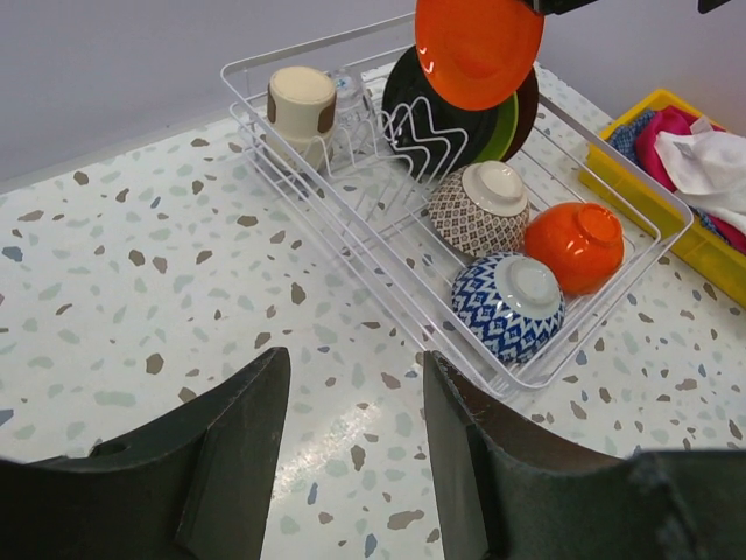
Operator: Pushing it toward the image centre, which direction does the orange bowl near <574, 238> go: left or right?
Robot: left
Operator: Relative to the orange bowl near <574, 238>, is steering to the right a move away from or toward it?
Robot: toward
